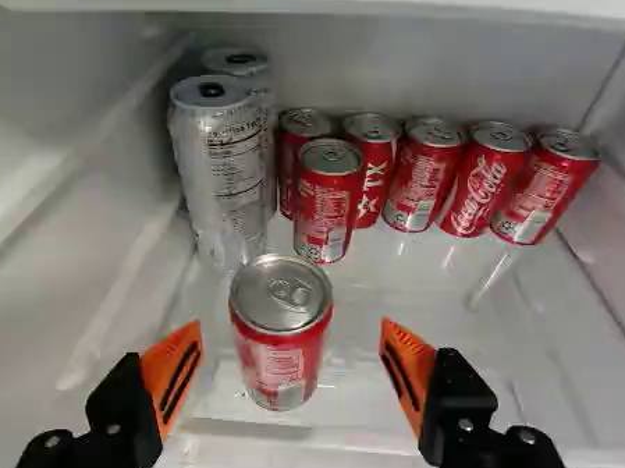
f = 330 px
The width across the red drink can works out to 0.049 meters.
